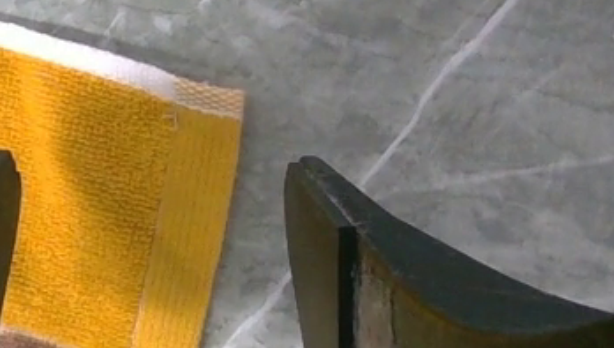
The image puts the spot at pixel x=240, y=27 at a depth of 161 mm.
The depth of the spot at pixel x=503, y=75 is 165 mm.
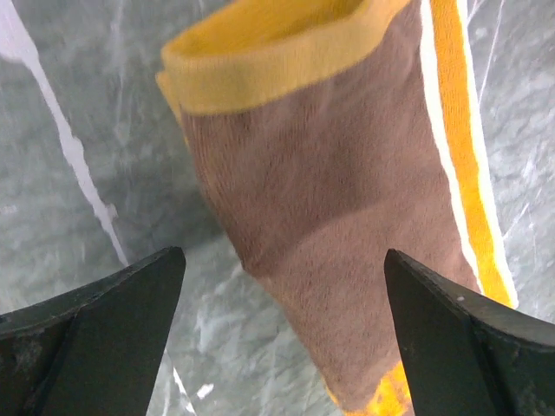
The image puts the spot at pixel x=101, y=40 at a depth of 122 mm.
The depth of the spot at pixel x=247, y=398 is 198 mm.
